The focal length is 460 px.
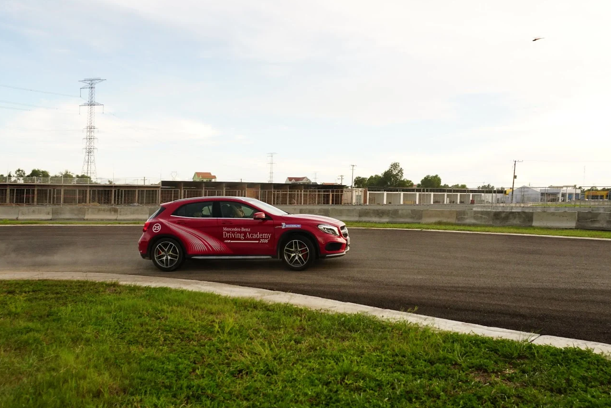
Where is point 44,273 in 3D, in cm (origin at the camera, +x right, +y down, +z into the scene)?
(-538, 144, 952)

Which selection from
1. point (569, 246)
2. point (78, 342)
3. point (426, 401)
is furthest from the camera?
point (569, 246)

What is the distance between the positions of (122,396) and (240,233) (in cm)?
662

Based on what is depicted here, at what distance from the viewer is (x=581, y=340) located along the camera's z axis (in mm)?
4878

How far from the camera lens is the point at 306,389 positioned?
358cm

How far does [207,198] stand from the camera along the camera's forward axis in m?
10.3

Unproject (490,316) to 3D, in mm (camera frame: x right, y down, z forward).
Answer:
(2481, 1511, 6012)

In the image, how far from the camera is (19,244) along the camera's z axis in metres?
15.2

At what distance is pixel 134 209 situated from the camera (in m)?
29.1

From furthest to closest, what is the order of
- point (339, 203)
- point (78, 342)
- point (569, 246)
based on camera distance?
point (339, 203)
point (569, 246)
point (78, 342)

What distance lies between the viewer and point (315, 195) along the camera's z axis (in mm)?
70210

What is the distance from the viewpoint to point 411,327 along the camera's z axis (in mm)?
5160

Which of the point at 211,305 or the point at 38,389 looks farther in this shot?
the point at 211,305

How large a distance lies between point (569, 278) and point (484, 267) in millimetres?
1685

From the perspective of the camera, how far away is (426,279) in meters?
8.54

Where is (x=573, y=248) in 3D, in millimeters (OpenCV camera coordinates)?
(7623, 1263, 12737)

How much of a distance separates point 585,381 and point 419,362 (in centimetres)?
135

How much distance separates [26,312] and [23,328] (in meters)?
0.92

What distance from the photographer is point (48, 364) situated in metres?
4.13

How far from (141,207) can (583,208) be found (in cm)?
3376

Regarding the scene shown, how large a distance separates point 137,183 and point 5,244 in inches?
2499

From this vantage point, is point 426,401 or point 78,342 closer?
point 426,401

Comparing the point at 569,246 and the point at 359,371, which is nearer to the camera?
the point at 359,371
